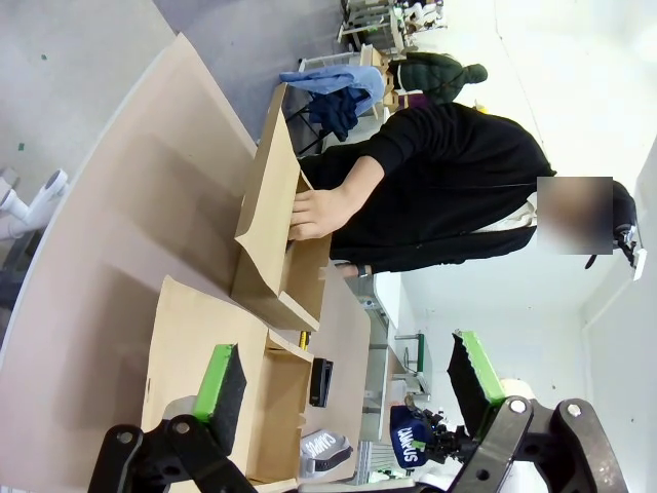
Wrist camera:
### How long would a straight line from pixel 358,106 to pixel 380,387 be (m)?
1.9

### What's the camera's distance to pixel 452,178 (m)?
0.9

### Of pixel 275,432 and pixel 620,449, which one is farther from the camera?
pixel 620,449

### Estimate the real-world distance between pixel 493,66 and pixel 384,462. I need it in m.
3.8

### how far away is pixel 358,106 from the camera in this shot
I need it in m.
2.6

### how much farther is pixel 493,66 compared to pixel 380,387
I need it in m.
1.3

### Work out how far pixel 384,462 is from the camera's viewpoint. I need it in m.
2.3

